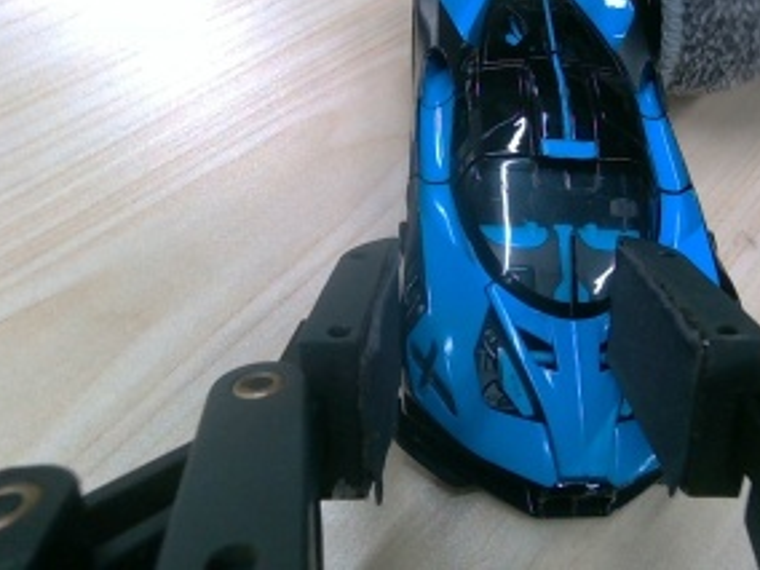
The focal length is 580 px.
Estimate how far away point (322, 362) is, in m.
0.070
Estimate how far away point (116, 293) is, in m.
0.132
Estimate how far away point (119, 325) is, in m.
0.128
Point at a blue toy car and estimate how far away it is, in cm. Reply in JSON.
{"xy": [549, 175], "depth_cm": 12.2}
